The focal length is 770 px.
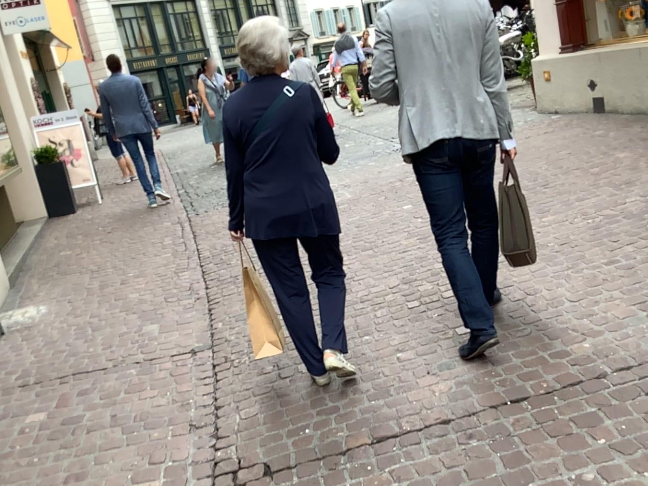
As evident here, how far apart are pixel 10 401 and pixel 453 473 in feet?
8.51

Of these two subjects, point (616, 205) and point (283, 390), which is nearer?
point (283, 390)

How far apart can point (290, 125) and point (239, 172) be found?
0.31 metres

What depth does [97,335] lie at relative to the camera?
490cm

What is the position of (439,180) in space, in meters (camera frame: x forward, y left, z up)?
(3.34, -0.50, 0.27)

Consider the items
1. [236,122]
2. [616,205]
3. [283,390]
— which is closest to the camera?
[236,122]

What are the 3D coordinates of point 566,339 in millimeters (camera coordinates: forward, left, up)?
(3277, -1044, -416)

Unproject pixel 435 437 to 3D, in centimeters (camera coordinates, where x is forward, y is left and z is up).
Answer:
(280, -41, -72)

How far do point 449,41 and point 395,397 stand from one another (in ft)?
4.89

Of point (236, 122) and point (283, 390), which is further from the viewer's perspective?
point (283, 390)

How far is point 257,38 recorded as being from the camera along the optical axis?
9.99 feet

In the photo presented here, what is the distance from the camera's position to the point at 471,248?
336cm

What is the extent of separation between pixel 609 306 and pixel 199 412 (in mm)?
1949

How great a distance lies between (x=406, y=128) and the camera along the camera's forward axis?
10.8 ft

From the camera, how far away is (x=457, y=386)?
3139 mm

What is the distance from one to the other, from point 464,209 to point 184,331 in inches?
82.6

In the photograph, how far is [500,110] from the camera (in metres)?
3.35

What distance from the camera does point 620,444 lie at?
2457 mm

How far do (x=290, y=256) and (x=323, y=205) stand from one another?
11.9 inches

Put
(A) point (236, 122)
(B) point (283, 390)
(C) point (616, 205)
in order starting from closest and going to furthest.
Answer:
1. (A) point (236, 122)
2. (B) point (283, 390)
3. (C) point (616, 205)

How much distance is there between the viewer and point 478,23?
3.24 m

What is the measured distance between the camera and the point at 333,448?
9.57 ft
